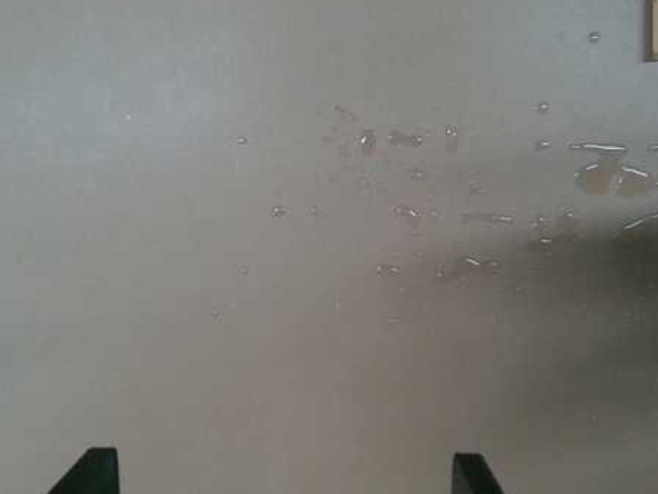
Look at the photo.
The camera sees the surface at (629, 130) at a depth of 23 inches.
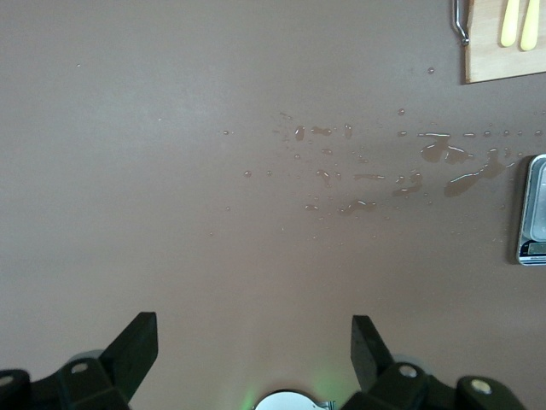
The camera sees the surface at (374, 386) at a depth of 4 inches.
